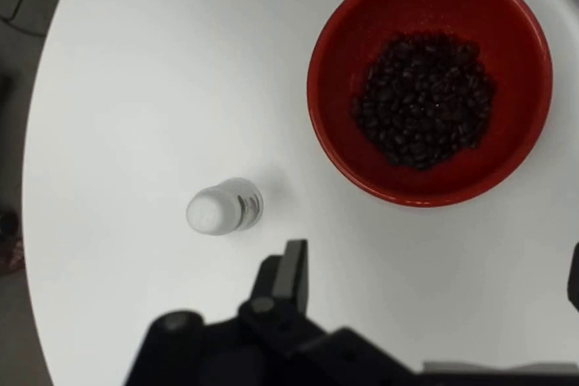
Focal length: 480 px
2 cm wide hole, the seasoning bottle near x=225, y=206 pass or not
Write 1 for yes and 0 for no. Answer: 0
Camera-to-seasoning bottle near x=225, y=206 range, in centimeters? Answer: approx. 32.3 cm
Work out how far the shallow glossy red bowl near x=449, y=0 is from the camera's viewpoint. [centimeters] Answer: approx. 34.1 cm
